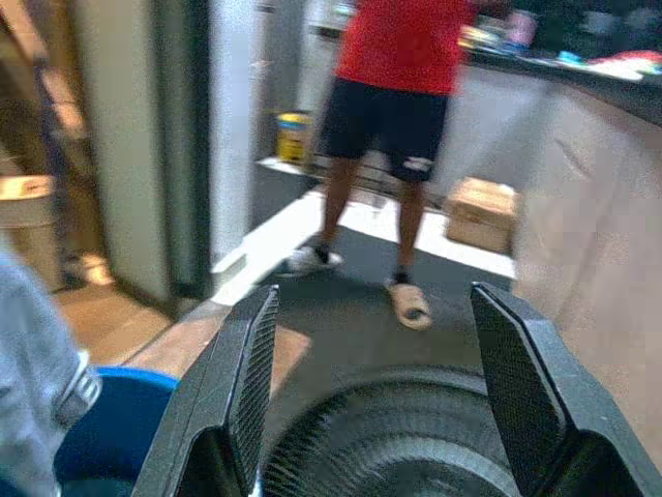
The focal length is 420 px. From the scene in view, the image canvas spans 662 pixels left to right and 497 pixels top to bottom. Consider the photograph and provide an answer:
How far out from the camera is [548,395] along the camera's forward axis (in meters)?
0.071

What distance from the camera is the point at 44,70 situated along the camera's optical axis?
1.093 meters

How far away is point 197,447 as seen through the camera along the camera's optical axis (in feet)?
0.221

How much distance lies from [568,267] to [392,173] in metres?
0.535

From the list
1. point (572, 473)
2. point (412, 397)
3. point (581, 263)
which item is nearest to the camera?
point (572, 473)

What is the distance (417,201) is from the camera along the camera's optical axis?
4.305 feet

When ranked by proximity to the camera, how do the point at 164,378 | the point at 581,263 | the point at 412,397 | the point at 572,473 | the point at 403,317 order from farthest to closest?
1. the point at 403,317
2. the point at 581,263
3. the point at 164,378
4. the point at 412,397
5. the point at 572,473

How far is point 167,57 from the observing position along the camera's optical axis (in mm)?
945

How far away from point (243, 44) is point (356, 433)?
3.521ft

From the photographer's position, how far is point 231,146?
4.007ft

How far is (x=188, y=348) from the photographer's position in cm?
114.8

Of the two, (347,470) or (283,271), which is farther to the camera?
(283,271)

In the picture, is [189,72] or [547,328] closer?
[547,328]

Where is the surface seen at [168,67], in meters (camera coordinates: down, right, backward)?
(-0.399, -0.367, -0.953)

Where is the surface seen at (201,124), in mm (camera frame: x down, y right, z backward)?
(-304, -330, -1074)

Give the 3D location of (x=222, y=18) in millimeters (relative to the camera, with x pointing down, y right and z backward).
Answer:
(-555, -265, -1036)

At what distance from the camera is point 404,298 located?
138.3 cm

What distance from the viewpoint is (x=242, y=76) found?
3.871 feet

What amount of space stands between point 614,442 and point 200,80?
1.115 metres

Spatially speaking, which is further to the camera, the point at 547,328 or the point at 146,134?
the point at 146,134

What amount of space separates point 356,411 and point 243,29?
1.069 meters

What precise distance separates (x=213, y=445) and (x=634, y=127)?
1.087 meters

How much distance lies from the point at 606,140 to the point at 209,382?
1.208 metres
